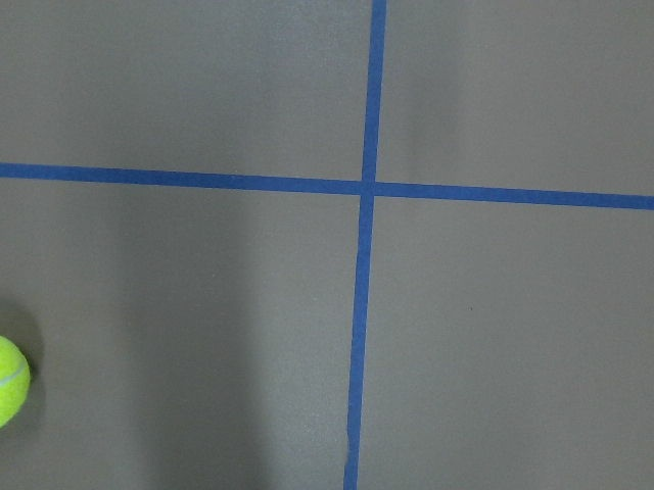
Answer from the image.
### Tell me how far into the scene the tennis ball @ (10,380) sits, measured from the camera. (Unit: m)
0.298 meters

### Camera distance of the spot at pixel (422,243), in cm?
34.2 centimeters

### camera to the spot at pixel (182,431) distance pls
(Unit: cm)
34.8 centimeters

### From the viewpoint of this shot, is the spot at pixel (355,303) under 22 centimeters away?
no

